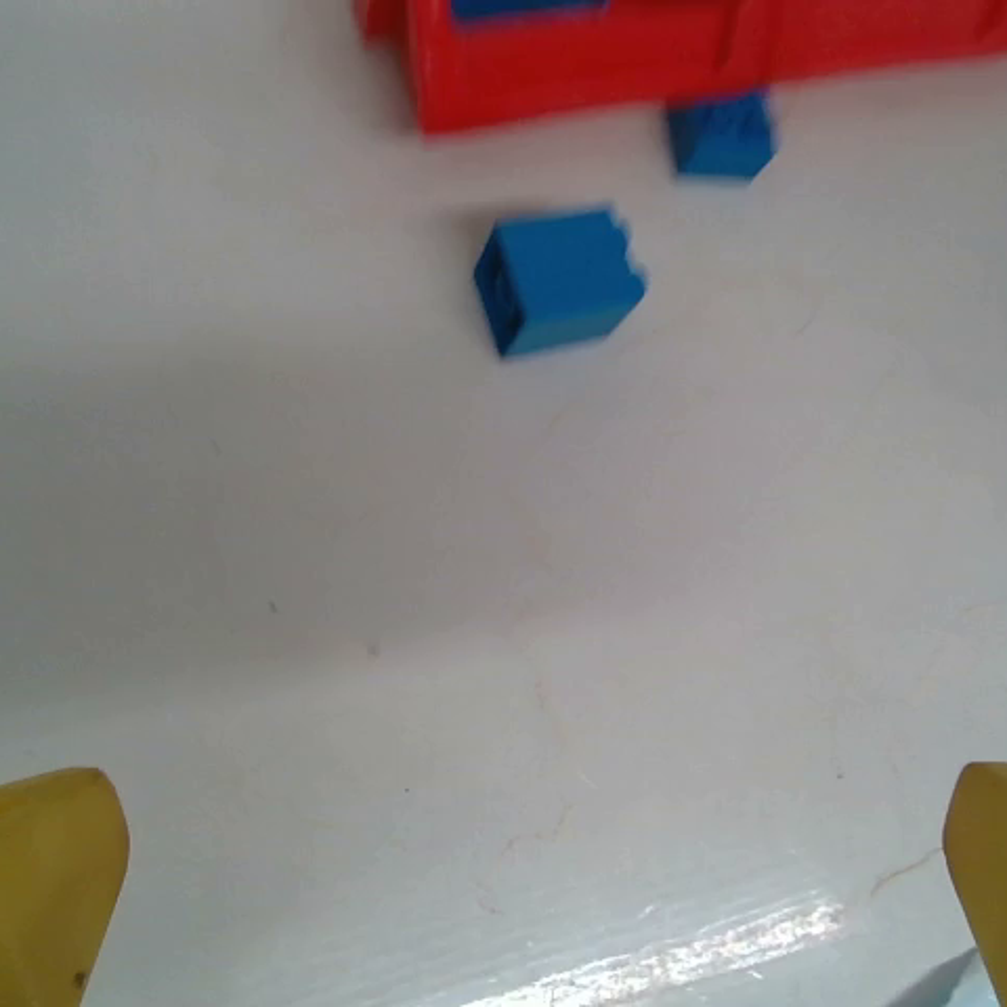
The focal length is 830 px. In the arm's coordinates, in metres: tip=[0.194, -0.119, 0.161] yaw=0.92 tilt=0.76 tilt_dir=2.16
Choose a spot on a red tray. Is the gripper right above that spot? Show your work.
Red tray: pixel (632, 51)
Where the gripper would land: (380, 760)
Offset right in the image: about 0.064 m
Offset up in the image: about 0.210 m
Image right, in the arm's axes = (cos(yaw), sin(yaw)) = (cos(0.92), sin(0.92)) = (0.606, 0.796)
Image up, in the arm's axes = (-sin(yaw), cos(yaw)) = (-0.796, 0.606)
Move = offset right * image right + offset up * image up = 0.064 * (0.606, 0.796) + 0.210 * (-0.796, 0.606) = (-0.128, 0.178) m
New position = tip + move = (0.194, -0.119) + (-0.128, 0.178) = (0.066, 0.059) m
Length of the move = sqrt((-0.128)^2 + 0.178^2) = 0.219 m
Lined up (within 0.02 m)? 0.219 >= 0.02, so no
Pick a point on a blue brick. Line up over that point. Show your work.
Blue brick: pixel (556, 284)
Where the gripper would land: (380, 760)
Offset right in the image: about 0.042 m
Offset up in the image: about 0.131 m
Image right, in the arm's axes = (cos(yaw), sin(yaw)) = (cos(0.92), sin(0.92)) = (0.606, 0.796)
Image up, in the arm's axes = (-sin(yaw), cos(yaw)) = (-0.796, 0.606)
Move = offset right * image right + offset up * image up = 0.042 * (0.606, 0.796) + 0.131 * (-0.796, 0.606) = (-0.079, 0.113) m
New position = tip + move = (0.194, -0.119) + (-0.079, 0.113) = (0.115, -0.006) m
Length of the move = sqrt((-0.079)^2 + 0.113^2) = 0.138 m
Lined up before the move (within 0.02 m)? 0.138 >= 0.02, so no
